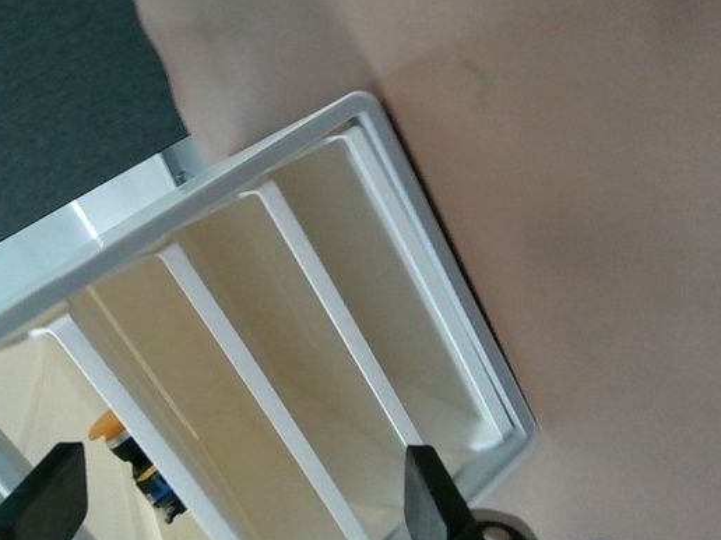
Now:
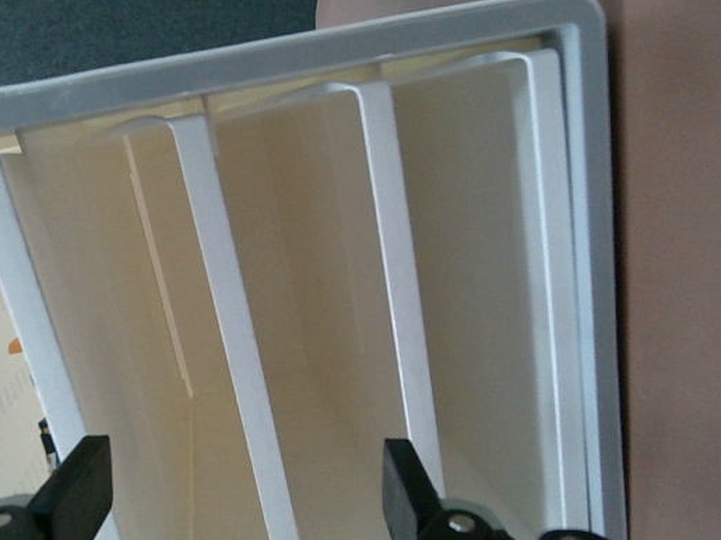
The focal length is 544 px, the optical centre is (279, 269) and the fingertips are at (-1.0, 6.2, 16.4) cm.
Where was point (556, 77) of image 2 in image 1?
[365, 141]
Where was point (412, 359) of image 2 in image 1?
[355, 341]
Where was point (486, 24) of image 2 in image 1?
[316, 129]
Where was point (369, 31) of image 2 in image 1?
[254, 159]
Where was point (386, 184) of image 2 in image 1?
[295, 239]
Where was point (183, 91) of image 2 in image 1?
[162, 235]
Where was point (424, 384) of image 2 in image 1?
[370, 357]
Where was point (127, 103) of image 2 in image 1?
[130, 256]
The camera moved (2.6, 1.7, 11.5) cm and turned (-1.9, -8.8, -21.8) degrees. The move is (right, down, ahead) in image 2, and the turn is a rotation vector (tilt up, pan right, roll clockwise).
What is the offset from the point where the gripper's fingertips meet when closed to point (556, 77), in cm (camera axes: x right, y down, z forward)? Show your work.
Same point in image 1: (365, 141)
Lens distortion: small
With the camera's turn undone = (365, 141) rotated by (1.9, 8.8, 21.8) degrees = (500, 176)
Shift in y = 176 - 77 = 99 px
Pixels from centre = 176 - 269 = -93 px
Depth = (focal length * move down - pixels from centre * move ahead) / shift = (544 * 1.7 - (-93) * 11.5) / 99 = (924.8 - (-1069.5)) / 99 = 1994.3 / 99 = 20.1 cm
Right of the camera = (x - centre x) * depth / focal length = (556 - 279) * 20.1 / 544 = 10.2 cm
Down from the camera = (y - centre y) * depth / focal length = (77 - 269) * 20.1 / 544 = -7.1 cm
From the fingertips = (right, down, depth) - fingertips = (10.2, -7.1, 20.1) - (-1.0, 6.2, 16.4) = (11.2, -13.3, 3.7) cm
Between the fingers? no
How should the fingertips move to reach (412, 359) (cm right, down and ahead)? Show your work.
Same point in image 1: (355, 341)
Lens distortion: small
With the camera's turn undone = (355, 341) rotated by (1.9, 8.8, 21.8) degrees = (410, 365)
Shift in y = 365 - 359 = 6 px, too small to triangulate
Estimated depth ~ 21.8 cm
Right of the camera = (x - centre x) * depth / focal length = (412 - 279) * 21.8 / 544 = 5.3 cm
Down from the camera = (y - centre y) * depth / focal length = (359 - 269) * 21.8 / 544 = 3.6 cm
From the fingertips = (right, down, depth) - fingertips = (5.3, 3.6, 21.8) - (-1.0, 6.2, 16.4) = (6.3, -2.6, 5.4) cm
Between the fingers? no
